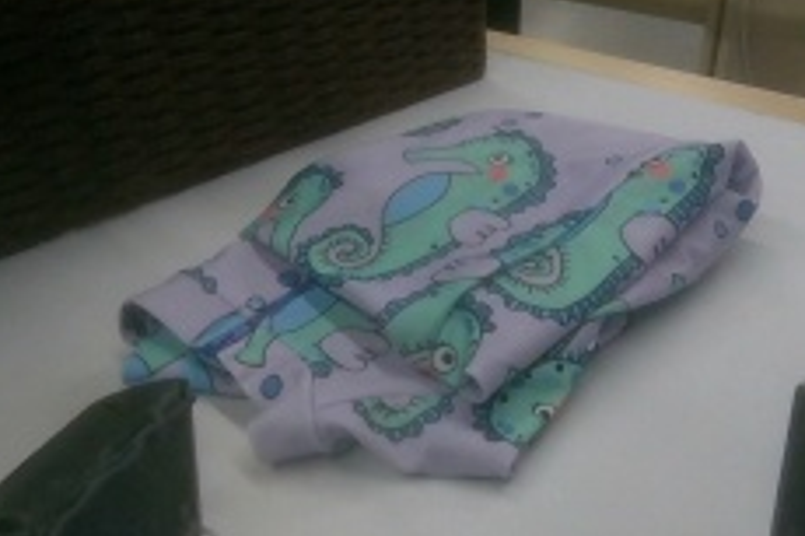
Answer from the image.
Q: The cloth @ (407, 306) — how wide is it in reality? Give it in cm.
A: It measures about 19.5 cm.
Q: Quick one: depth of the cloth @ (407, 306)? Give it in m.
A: The cloth @ (407, 306) sits about 0.245 m away.
